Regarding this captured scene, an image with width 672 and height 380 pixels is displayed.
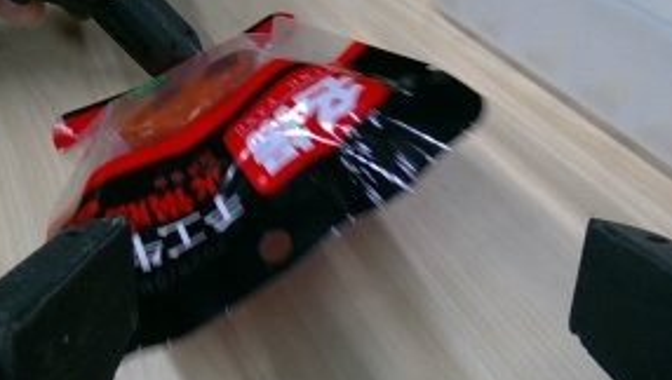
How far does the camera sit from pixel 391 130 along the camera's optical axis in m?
0.124

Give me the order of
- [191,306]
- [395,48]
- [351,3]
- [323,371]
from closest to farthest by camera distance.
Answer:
1. [191,306]
2. [323,371]
3. [395,48]
4. [351,3]

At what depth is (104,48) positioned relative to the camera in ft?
0.826

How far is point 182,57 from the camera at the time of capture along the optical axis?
21.0 cm

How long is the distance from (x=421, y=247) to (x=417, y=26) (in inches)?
4.23

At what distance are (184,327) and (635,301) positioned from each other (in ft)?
0.288

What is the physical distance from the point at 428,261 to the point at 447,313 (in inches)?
0.69

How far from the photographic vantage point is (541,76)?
18.9 centimetres

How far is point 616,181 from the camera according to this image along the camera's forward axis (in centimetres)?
16.7

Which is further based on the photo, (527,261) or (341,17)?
(341,17)

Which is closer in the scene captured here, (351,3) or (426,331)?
(426,331)

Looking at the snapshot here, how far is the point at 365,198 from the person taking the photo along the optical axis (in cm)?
11.8

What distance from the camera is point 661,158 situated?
6.40 inches

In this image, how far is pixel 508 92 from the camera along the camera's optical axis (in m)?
0.195

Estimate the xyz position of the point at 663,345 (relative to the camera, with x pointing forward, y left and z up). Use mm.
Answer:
(74, -46, -22)

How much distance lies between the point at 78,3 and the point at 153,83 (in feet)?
0.141

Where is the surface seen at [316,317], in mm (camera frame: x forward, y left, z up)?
(155, 6, -39)
